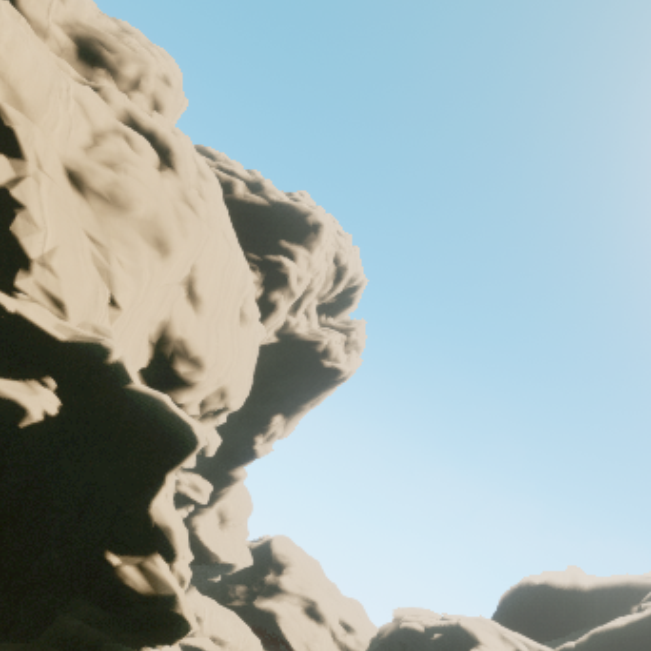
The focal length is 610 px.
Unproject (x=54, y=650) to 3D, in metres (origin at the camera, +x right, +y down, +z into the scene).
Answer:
(-8.23, 9.89, 17.66)

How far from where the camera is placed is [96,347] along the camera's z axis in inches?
659

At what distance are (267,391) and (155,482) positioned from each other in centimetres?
4504

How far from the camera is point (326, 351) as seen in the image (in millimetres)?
60235

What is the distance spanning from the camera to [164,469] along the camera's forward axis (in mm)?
15405

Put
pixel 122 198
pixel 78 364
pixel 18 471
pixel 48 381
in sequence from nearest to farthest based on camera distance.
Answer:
1. pixel 18 471
2. pixel 48 381
3. pixel 78 364
4. pixel 122 198

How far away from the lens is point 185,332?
90.1ft

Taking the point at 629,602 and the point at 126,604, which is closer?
the point at 126,604

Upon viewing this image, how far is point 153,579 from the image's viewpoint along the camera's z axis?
14.8m

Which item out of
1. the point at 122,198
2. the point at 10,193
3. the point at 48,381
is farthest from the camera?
the point at 122,198

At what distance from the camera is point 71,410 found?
1585 cm

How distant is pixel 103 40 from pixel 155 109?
407 centimetres

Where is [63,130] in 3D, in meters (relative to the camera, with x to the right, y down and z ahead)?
(-9.67, -6.93, 25.44)

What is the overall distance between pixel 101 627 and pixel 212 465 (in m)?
47.6

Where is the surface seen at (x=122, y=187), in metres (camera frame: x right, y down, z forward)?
(-7.68, -4.97, 25.53)

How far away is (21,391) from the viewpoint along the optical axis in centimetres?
1470

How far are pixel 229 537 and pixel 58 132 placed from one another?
2166 inches

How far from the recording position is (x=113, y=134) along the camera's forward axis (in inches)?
1142

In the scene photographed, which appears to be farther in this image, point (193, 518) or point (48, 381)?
point (193, 518)

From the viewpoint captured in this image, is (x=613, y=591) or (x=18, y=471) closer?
(x=18, y=471)

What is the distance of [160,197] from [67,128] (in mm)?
3938

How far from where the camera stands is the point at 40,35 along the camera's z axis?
112 ft

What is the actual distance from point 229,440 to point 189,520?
11243 mm
